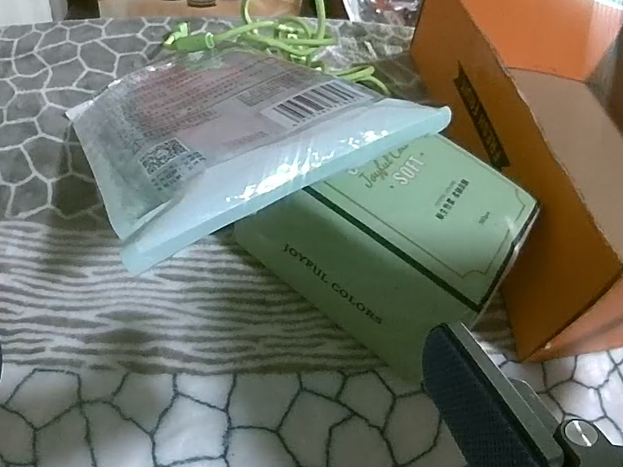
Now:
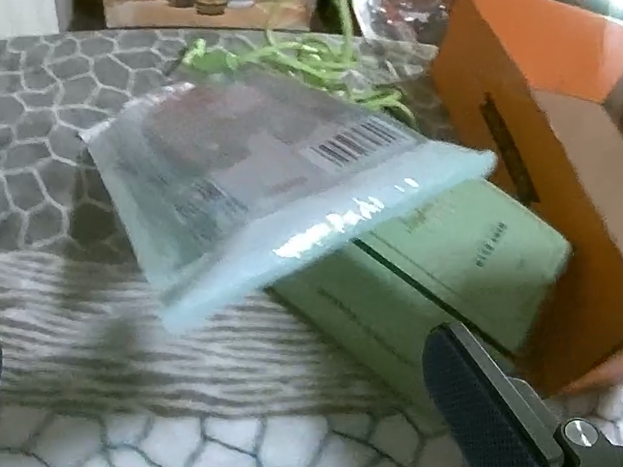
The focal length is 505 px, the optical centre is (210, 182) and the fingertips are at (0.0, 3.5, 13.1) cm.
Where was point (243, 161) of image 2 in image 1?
[208, 122]
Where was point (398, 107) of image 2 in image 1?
[372, 81]
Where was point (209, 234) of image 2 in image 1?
[170, 184]
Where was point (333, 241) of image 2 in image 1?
[288, 188]
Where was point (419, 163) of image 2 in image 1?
[374, 117]
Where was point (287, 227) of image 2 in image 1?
[244, 176]
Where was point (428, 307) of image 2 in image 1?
[391, 260]
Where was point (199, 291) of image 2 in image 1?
[157, 234]
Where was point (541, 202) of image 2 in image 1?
[511, 166]
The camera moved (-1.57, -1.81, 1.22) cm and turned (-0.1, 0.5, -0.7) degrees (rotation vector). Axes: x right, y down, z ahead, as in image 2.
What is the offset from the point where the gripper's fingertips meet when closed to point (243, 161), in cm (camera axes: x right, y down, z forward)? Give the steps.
Same point in image 1: (208, 122)
Lens distortion: small
Corrected for the turn = (208, 122) rotated by (0.1, -0.5, 0.7) degrees = (204, 121)
Disparity in y = 121 − 161 = -40 px
Pixels from centre = 121 − 182 = -61 px
Depth = (focal length × move down − pixels from centre × move ahead) / disparity = (505 × (-1.81) − (-61) × 1.22) / (-40) = (-914.05 − (-74.42)) / (-40) = -839.63 / (-40) = 21.0 cm
Right of the camera = (x − centre x) × depth / focal length = (243 − 210) × 21.0 / 505 = 1.4 cm
Down from the camera = (y − centre y) × depth / focal length = (161 − 182) × 21.0 / 505 = -0.9 cm
Offset = (right, down, depth) − fingertips = (1.4, -0.9, 21.0) − (0.0, 3.5, 13.1) = (1.4, -4.4, 7.9) cm
Would the fingertips close on that exact spot? no
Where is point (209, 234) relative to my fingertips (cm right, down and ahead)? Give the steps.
Same point in image 1: (170, 184)
Lens distortion: small
Corrected for the turn = (170, 184) rotated by (0.1, -0.5, 0.7) degrees = (166, 183)
Disparity in y = 183 − 234 = -51 px
Pixels from centre = 183 − 182 = 1 px
Depth = (focal length × move down − pixels from centre × move ahead) / disparity = (505 × (-1.81) − 1 × 1.22) / (-51) = (-914.05 − 1.22) / (-51) = -915.27 / (-51) = 17.9 cm
Right of the camera = (x − centre x) × depth / focal length = (209 − 210) × 17.9 / 505 = 0.0 cm
Down from the camera = (y − centre y) × depth / focal length = (234 − 182) × 17.9 / 505 = 1.8 cm
Offset = (right, down, depth) − fingertips = (0.0, 1.8, 17.9) − (0.0, 3.5, 13.1) = (0.0, -1.7, 4.8) cm
Would the fingertips close on that exact spot? no
